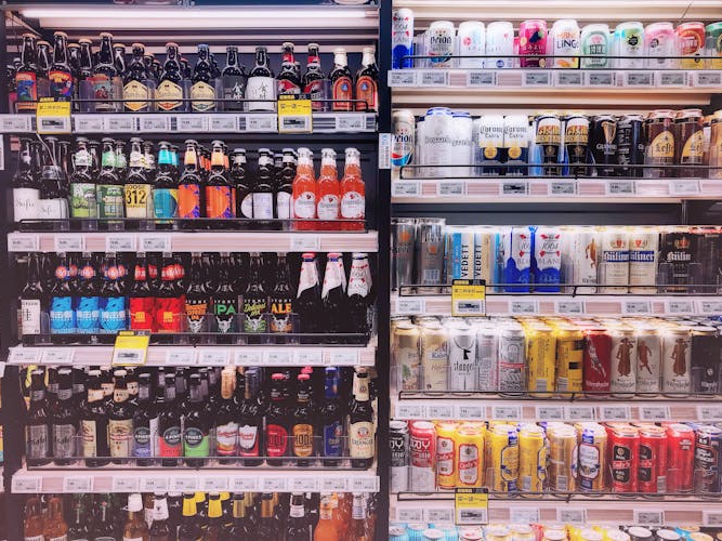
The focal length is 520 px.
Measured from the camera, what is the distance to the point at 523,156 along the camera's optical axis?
7.18 feet

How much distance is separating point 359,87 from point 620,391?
1.74 m

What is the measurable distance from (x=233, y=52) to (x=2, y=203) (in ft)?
3.95

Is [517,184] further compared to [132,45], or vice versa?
[132,45]

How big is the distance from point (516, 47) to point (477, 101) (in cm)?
35

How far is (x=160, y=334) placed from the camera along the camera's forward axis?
2.28 meters

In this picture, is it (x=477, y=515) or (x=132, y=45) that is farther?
(x=132, y=45)

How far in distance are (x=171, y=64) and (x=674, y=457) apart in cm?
284

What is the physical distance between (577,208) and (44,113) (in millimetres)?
2509

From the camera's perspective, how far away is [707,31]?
2.22 metres

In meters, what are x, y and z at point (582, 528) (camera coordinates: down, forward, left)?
(1.15, 2.31, -0.99)

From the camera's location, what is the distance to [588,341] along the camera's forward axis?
2185 millimetres

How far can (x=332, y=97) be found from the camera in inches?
92.9

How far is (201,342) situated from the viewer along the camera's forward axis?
2.30 metres

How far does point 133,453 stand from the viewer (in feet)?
7.58

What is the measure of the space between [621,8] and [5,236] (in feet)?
9.53

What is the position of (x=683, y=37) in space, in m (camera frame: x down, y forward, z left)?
(-0.98, 2.17, -1.36)

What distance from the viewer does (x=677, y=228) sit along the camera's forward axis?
2182mm

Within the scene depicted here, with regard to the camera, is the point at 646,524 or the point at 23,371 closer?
the point at 646,524

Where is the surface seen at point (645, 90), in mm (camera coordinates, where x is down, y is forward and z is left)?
(-745, 2135, -1177)

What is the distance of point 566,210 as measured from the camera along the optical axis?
2.71m
